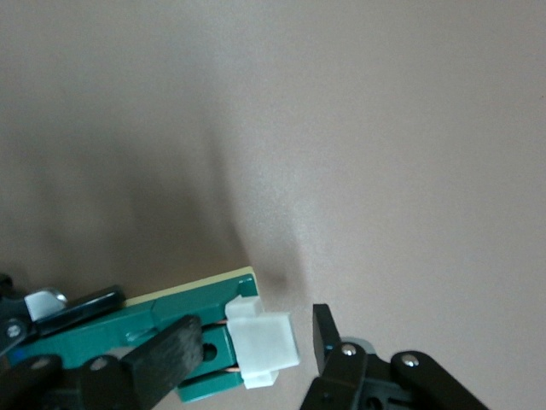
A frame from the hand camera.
The nearer to the camera, of the point at (x=174, y=321) and the point at (x=235, y=263), is the point at (x=174, y=321).
The camera is separated from the point at (x=134, y=205) by 184 millimetres.
Of the pair the point at (x=446, y=347) and the point at (x=235, y=29), the one farther out is the point at (x=446, y=347).
The segment joining the point at (x=174, y=321) and the point at (x=134, y=205) has a length of 72 millimetres.
The range from the camera to the point at (x=443, y=281) is 218 millimetres.
The real-world distance between the point at (x=443, y=281) and the point at (x=446, y=347) is approximately 45 millimetres.
The distance from the camera to the point at (x=301, y=245) comes out to 201 millimetres.
